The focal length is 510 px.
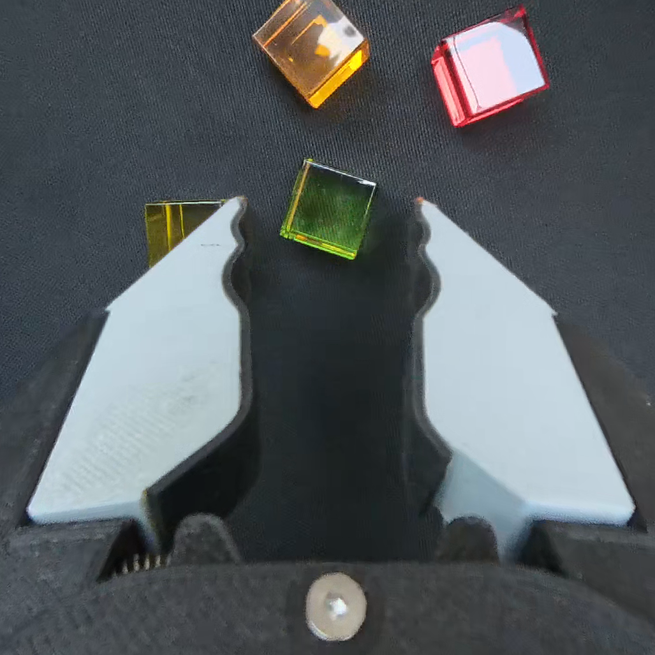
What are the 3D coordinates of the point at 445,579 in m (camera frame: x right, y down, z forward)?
(0.012, 0.025, 0.056)

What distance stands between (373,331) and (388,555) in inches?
3.36

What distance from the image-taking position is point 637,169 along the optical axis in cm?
16.7

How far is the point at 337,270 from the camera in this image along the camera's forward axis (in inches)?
7.10

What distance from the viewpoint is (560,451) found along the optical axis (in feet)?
0.236

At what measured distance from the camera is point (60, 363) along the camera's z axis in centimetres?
8.4

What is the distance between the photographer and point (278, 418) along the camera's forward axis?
0.196m

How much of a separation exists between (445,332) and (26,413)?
0.216 ft

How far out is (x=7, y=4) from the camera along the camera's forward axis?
0.526 ft

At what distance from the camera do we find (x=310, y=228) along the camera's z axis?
167 millimetres

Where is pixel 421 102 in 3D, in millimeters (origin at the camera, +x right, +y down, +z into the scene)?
(32, -76, 163)

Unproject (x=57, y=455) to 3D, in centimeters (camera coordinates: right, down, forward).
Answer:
(-3.6, 1.6, 7.1)

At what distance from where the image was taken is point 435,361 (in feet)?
0.278

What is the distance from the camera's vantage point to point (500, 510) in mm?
68

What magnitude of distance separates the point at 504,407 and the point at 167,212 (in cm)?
13.1
